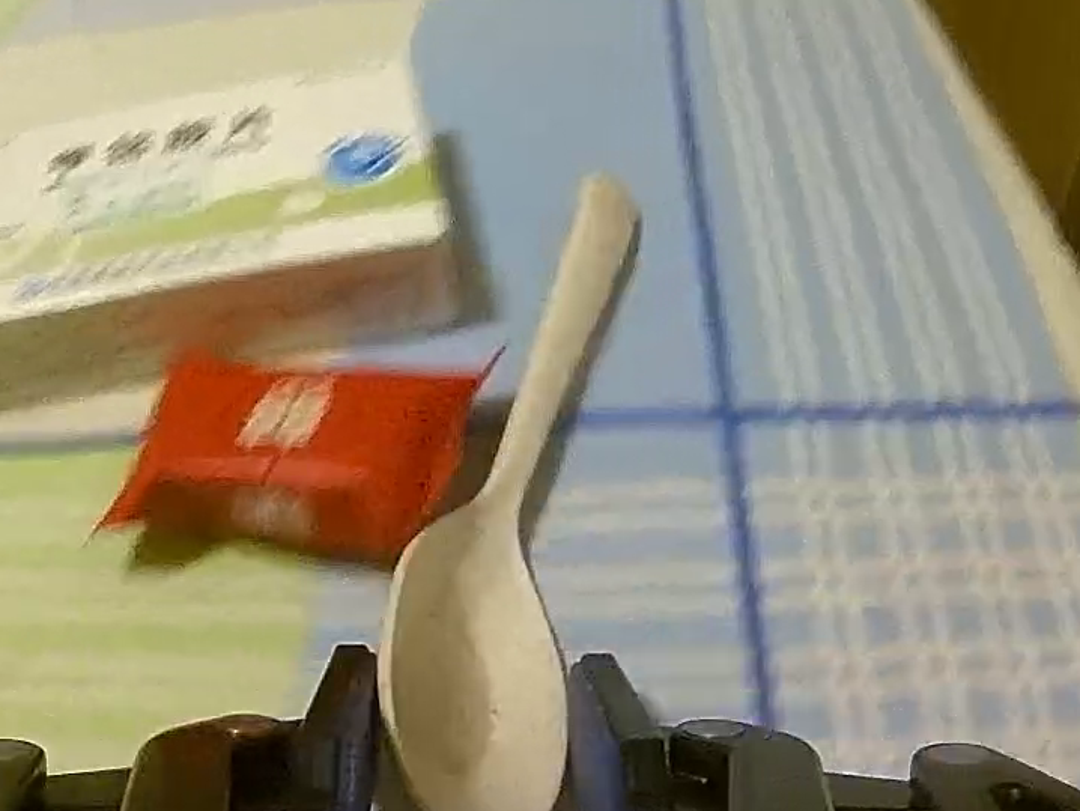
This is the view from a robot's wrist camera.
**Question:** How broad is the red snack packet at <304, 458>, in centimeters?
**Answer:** Around 3.2 cm

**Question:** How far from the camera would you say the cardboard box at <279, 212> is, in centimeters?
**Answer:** Around 22.4 cm

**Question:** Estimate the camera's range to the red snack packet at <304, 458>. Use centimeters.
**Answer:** Around 19.1 cm

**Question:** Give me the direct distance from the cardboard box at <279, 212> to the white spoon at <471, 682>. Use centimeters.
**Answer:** Around 11.1 cm

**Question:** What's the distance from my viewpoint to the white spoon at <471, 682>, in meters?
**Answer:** Around 0.156 m

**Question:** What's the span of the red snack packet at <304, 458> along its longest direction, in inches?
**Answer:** Around 2.2 in

